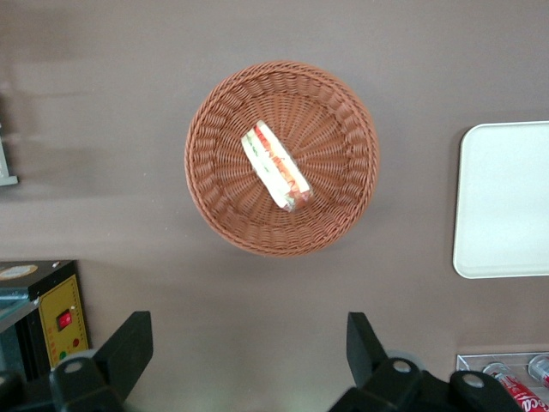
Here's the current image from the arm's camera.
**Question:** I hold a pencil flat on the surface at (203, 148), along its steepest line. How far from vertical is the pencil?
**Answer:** ~29°

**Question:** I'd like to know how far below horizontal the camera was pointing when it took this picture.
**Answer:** ~79°

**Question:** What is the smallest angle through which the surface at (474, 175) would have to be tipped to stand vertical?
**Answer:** ~89°

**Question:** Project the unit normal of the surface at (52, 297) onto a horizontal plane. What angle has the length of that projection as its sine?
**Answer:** ~88°

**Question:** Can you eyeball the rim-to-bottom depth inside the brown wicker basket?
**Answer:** ~5 cm

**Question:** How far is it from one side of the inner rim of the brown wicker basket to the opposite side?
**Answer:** ~27 cm

